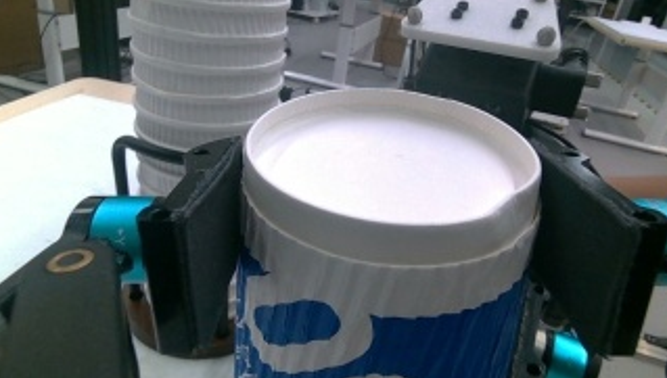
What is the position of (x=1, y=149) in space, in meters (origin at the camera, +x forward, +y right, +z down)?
(0.448, -0.329, -0.040)

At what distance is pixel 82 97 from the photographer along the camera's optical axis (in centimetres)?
59.1

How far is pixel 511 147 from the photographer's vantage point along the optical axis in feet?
0.322

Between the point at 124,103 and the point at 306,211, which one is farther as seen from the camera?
the point at 124,103

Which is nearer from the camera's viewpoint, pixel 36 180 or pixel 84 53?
pixel 36 180

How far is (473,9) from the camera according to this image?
15.7 centimetres

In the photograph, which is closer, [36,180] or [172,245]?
[172,245]

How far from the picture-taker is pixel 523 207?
0.272 feet

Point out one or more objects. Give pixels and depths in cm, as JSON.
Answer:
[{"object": "cup", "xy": [387, 166], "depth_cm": 9.3}]

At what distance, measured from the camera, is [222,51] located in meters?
0.205

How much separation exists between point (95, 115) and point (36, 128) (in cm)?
6.6

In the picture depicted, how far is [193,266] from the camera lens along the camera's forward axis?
0.075m

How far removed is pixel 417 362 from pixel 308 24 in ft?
15.253

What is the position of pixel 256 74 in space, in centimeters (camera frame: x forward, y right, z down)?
(21.9, -3.8, -5.6)

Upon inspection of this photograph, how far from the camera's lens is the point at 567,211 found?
0.085 m

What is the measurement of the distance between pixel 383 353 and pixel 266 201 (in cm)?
3.3

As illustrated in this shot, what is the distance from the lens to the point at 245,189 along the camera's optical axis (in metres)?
0.089
